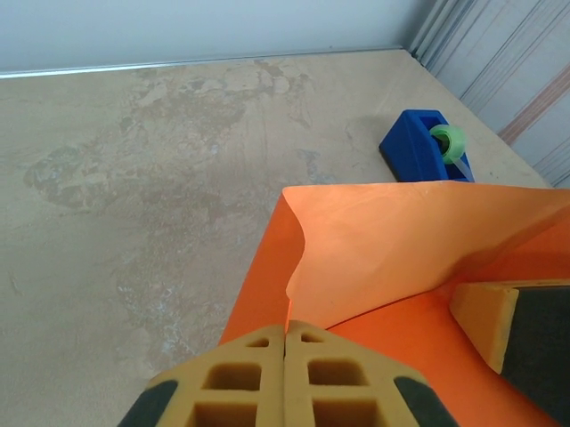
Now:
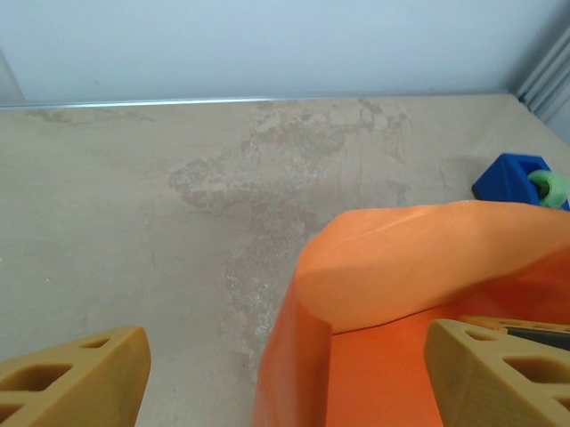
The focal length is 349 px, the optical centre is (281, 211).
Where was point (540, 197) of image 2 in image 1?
[442, 151]
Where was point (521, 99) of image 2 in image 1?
[413, 54]
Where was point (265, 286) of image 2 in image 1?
[169, 290]
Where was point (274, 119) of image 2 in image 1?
[160, 89]
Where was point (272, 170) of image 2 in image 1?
[162, 150]
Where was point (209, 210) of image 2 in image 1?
[87, 209]
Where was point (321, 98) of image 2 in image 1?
[213, 61]
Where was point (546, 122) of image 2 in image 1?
[437, 75]
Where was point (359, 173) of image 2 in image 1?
[264, 144]
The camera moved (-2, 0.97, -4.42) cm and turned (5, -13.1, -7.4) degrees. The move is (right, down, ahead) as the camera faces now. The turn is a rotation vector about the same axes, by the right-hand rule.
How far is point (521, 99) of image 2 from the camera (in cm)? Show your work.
In image 1: (413, 54)
Lens distortion: small
Without the rotation = (413, 54) rotated by (-5, 13.1, 7.4) degrees = (528, 97)
Disparity in x = 528 - 521 = 7 px, too small to triangulate
Estimated depth ~ 72.1 cm
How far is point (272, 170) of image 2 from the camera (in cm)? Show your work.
In image 1: (162, 150)
Lens distortion: small
Without the rotation = (162, 150) rotated by (-5, 13.1, 7.4) degrees = (253, 174)
Disparity in x = 253 - 272 = -19 px
Pixels from centre = 253 - 281 = -28 px
Depth = (focal length * move right - pixels from centre * move ahead) / disparity = (349 * (-2) - (-28) * (-4.42)) / (-19) = (-698 - 123.76) / (-19) = -821.76 / (-19) = 43.3 cm
